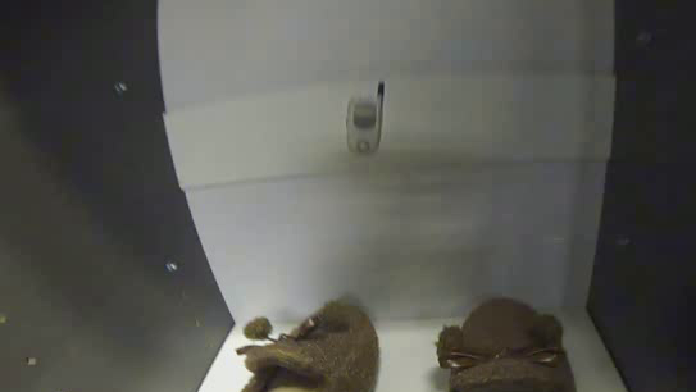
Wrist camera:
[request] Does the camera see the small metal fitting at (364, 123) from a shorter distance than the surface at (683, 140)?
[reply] no
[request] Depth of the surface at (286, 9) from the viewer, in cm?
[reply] It's roughly 26.8 centimeters from the lens.
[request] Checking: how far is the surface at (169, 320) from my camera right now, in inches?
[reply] About 12.3 inches from the camera.
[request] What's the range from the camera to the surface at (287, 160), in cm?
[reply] About 31.1 centimeters from the camera.
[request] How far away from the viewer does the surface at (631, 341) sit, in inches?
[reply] I'd say 8.2 inches.
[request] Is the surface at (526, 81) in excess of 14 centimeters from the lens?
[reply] yes
